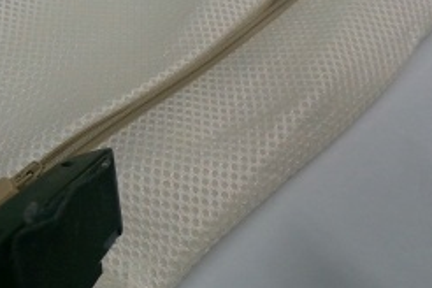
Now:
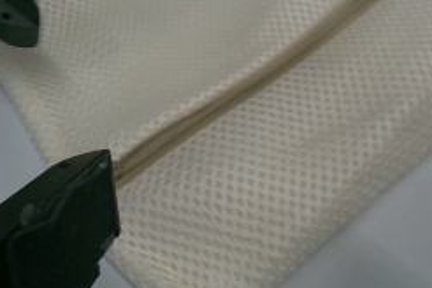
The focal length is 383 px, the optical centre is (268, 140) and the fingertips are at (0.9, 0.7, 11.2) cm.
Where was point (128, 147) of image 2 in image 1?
[49, 148]
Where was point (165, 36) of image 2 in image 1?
[89, 42]
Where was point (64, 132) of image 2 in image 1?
out of view
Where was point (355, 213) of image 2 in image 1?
[264, 197]
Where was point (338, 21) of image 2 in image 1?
[252, 26]
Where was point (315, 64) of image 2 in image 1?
[229, 65]
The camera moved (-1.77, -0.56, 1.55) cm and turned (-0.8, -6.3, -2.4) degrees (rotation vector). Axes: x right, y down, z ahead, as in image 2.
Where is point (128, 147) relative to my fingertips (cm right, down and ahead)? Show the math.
Same point in image 1: (49, 148)
Lens distortion: small
With the camera's turn undone = (49, 148) rotated by (0.8, 6.3, 2.4) degrees = (102, 135)
Shift in x = 102 − 128 = -26 px
Pixels from centre = 102 − 268 = -166 px
Depth = (focal length × move right − pixels from centre × move ahead) ÷ shift = (383 × (-1.77) − (-166) × 1.55) ÷ (-26) = (-677.91 − (-257.3)) ÷ (-26) = -420.61 ÷ (-26) = 16.2 cm
Right of the camera = (x − centre x) × depth ÷ focal length = (128 − 268) × 16.2 ÷ 383 = -5.9 cm
Down from the camera = (y − centre y) × depth ÷ focal length = (147 − 140) × 16.2 ÷ 383 = 0.3 cm
Offset = (right, down, depth) − fingertips = (-5.9, 0.3, 16.2) − (0.9, 0.7, 11.2) = (-6.8, -0.4, 5.0) cm
Between the fingers? no
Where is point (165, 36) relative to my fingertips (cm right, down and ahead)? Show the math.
Same point in image 1: (89, 42)
Lens distortion: small, but the shift is too small to rely on once the turn is undone
Depth ≈ 19.3 cm
Right of the camera = (x − centre x) × depth ÷ focal length = (165 − 268) × 19.3 ÷ 383 = -5.2 cm
Down from the camera = (y − centre y) × depth ÷ focal length = (36 − 140) × 19.3 ÷ 383 = -5.2 cm
Offset = (right, down, depth) − fingertips = (-5.2, -5.2, 19.3) − (0.9, 0.7, 11.2) = (-6.1, -5.9, 8.1) cm
Between the fingers? no
